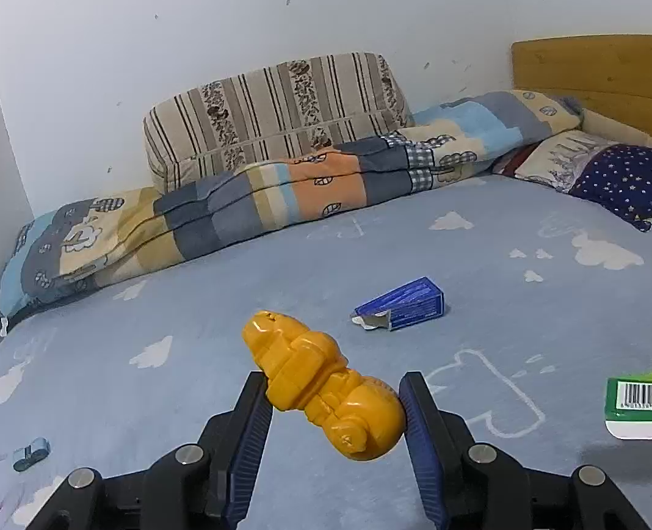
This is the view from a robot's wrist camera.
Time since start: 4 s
Question: For this image, determine the depth of the blue carton at pixel 404,303. [inches]
Answer: 16.7 inches

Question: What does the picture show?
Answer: A black gripper holds a yellow toy-like object above a bed with a light-blue sheet, pillows, a patchwork quilt and a few small items.

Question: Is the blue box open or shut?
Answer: The blue box looks open at one end.

Question: In this picture, how far from the camera is the folded patchwork quilt at pixel 277,195 (inches)?
Answer: 33.5 inches

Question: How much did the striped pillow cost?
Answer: The photo can't tell me what the striped pillow cost.

Question: Now find how far the starry pillow at pixel 637,177 is from the point at 121,135. [inches]
Answer: 55.7 inches

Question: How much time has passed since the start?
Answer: 4 seconds have passed since the start.

